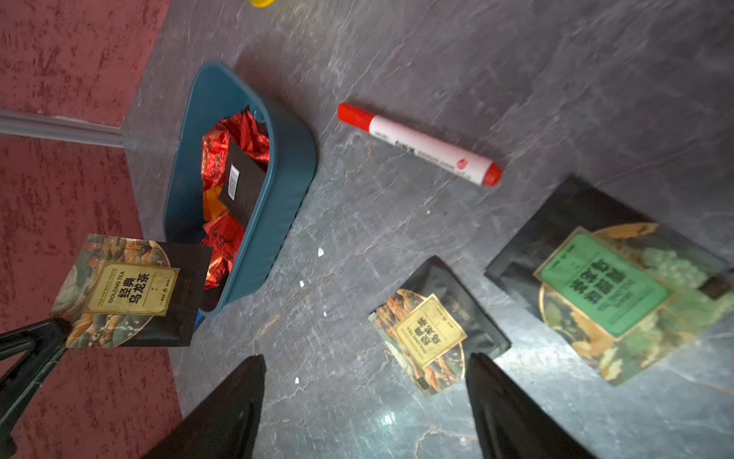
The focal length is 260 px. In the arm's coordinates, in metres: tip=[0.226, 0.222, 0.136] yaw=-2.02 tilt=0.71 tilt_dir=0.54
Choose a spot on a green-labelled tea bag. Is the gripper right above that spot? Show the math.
Green-labelled tea bag: pixel (607, 282)
Where the gripper would land: (459, 283)
Offset right in the image ≈ 0.082 m
Offset up in the image ≈ 0.017 m
Image right, in the arm's axes = (cos(yaw), sin(yaw)) = (cos(-2.02), sin(-2.02)) = (-0.434, -0.901)
Image up, in the arm's axes = (-sin(yaw), cos(yaw)) = (0.901, -0.434)
Move = offset right * image right + offset up * image up = 0.082 * (-0.434, -0.901) + 0.017 * (0.901, -0.434) = (-0.020, -0.081) m
Target = tip + move = (0.226, 0.222) + (-0.020, -0.081) = (0.206, 0.141) m
Distance to move = sqrt((-0.020)^2 + (-0.081)^2) = 0.083 m
Lined up (within 0.02 m)? 0.083 >= 0.02, so no
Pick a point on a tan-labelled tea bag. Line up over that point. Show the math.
Tan-labelled tea bag: pixel (130, 290)
Where the gripper would land: (459, 283)
Offset right in the image ≈ -0.205 m
Offset up in the image ≈ -0.008 m
Image right, in the arm's axes = (cos(yaw), sin(yaw)) = (cos(-2.02), sin(-2.02)) = (-0.434, -0.901)
Image up, in the arm's axes = (-sin(yaw), cos(yaw)) = (0.901, -0.434)
Move = offset right * image right + offset up * image up = -0.205 * (-0.434, -0.901) + (-0.008) * (0.901, -0.434) = (0.082, 0.188) m
Target = tip + move = (0.226, 0.222) + (0.082, 0.188) = (0.308, 0.410) m
Distance to move = sqrt(0.082^2 + 0.188^2) = 0.205 m
Lined up before moving (within 0.02 m)? 0.205 >= 0.02, so no
